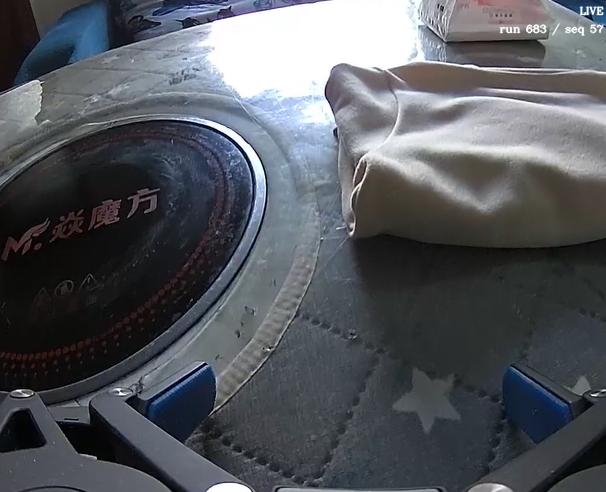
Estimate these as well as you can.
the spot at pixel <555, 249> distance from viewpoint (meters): 0.198
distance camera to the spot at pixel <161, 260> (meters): 0.225
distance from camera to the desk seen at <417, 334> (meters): 0.178
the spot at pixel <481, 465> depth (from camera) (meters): 0.135
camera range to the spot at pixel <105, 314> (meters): 0.203
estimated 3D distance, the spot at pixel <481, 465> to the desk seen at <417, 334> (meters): 0.061
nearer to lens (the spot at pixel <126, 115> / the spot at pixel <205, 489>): spot at pixel <205, 489>
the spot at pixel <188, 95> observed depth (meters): 0.352
